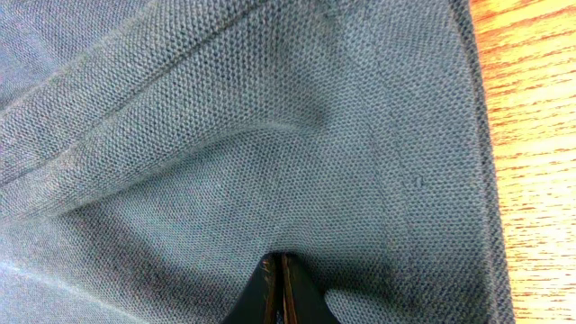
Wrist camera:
**Question:** Estimate the true distance between the surface at x=494, y=116 and the surface at x=390, y=296. Report lengths in centimetres. Leave out the unit.
**Answer:** 5.7

**Question:** dist the surface at x=296, y=157 to the surface at x=274, y=265 (centimetres)? Leave out the unit.
**Answer:** 3.2

**Question:** quick q: the surface at x=15, y=157 farther from cam than the surface at x=494, y=116?
**Answer:** yes

**Question:** What distance is there between the surface at x=15, y=157 and the surface at x=200, y=178 (centimetres)? Leave out the unit.
**Answer:** 6.9

**Question:** At what distance from the camera does the surface at x=296, y=157 appear (centimetres)? Leave out the unit.
**Answer:** 8.5

**Question:** Estimate depth: the surface at x=390, y=296. Report lengths in centimetres. Leave out the unit.
**Answer:** 8.6

**Question:** Need depth of the surface at x=200, y=178 from the camera. Report lengths in centimetres. Leave out the unit.
**Answer:** 9.2

**Question:** Please tell me the depth of the surface at x=274, y=265 as seen from the camera. Report lengths in centimetres. Leave out the unit.
**Answer:** 8.4

